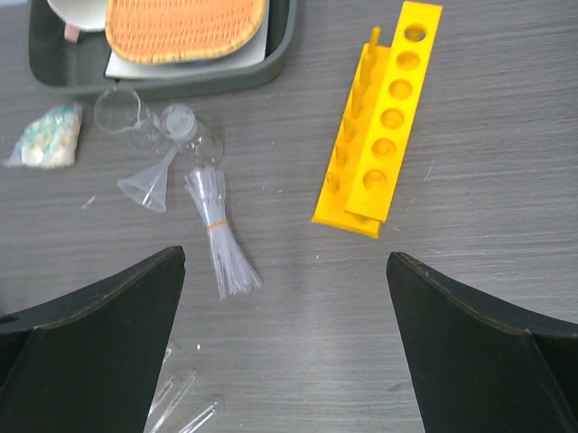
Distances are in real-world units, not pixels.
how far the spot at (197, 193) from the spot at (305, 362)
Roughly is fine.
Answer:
roughly 23 cm
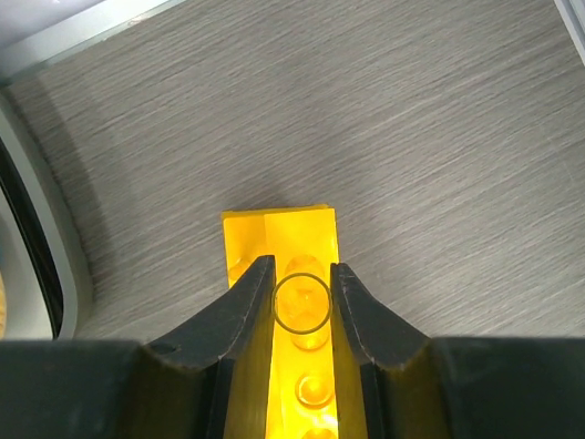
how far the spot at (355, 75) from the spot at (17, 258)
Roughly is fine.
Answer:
roughly 27 cm
